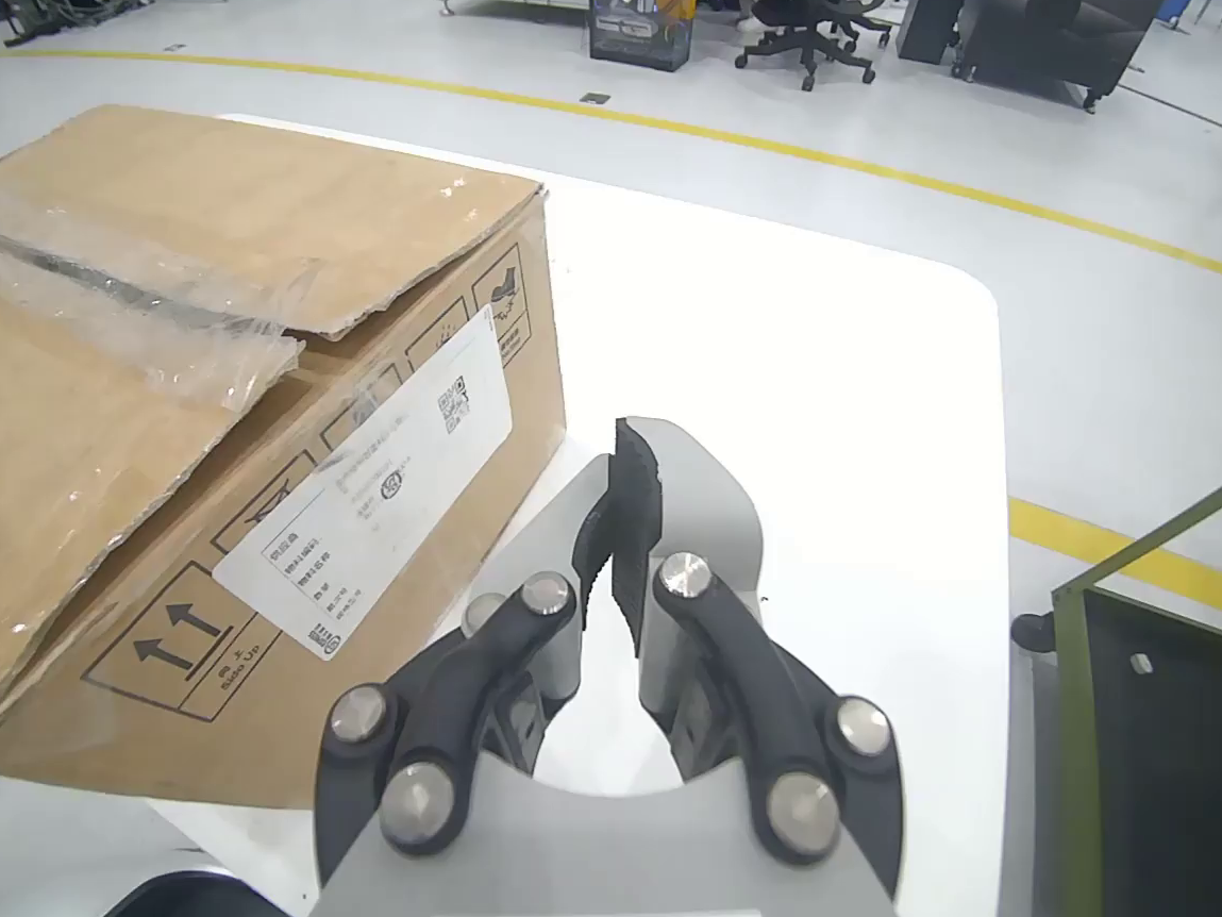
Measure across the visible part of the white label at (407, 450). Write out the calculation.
Physical span ≈ 13.0 cm
Edge pixels: (268, 618), (497, 343)
Span in pixels = √((497 − 268)² + (618 − 343)²) = 358 px
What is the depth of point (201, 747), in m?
0.15
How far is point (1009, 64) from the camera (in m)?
2.45
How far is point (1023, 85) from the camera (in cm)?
257.1
